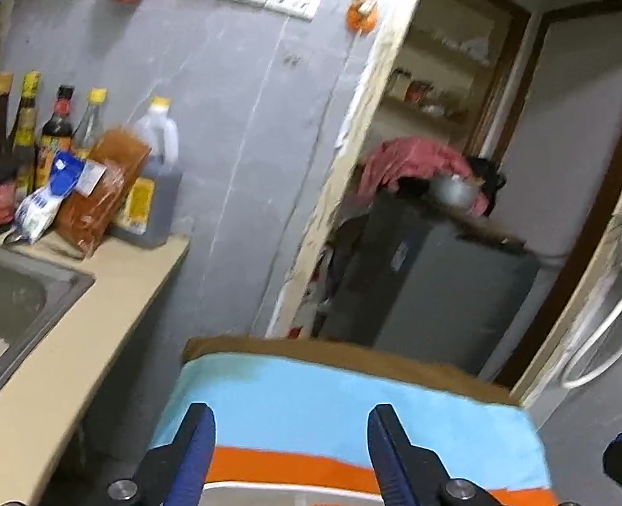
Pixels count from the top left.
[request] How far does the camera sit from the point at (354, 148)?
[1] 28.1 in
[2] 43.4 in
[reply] 1
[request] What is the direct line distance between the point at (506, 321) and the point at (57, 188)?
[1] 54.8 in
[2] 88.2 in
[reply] 1
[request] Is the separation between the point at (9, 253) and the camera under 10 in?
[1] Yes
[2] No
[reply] 2
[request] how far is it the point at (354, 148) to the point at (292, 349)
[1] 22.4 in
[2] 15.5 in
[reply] 2
